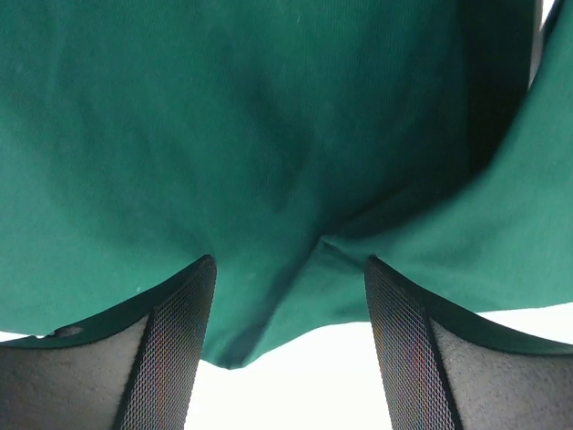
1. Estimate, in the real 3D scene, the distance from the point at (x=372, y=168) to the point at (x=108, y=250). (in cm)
10.9 centimeters
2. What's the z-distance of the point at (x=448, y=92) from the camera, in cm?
11.5 centimeters
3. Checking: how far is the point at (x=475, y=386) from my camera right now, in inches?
2.4 inches
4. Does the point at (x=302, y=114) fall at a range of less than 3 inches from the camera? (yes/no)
no
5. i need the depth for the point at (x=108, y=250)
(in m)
0.143 meters
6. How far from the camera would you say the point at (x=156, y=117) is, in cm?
11.0 centimeters
